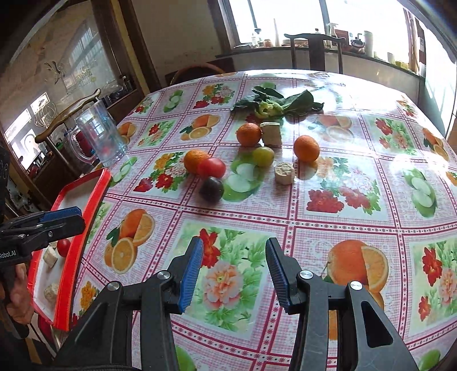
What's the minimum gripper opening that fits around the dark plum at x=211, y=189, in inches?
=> Approx. 1.0 in.
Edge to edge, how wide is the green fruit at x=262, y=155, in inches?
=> Approx. 1.1 in.
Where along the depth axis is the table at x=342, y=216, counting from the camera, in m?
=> Approx. 0.150 m.
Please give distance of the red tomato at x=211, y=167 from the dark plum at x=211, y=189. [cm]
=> Approx. 3.0 cm.
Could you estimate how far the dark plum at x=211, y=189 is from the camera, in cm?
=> Approx. 18.3 cm.
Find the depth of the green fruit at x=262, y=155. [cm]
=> Approx. 20.3 cm.
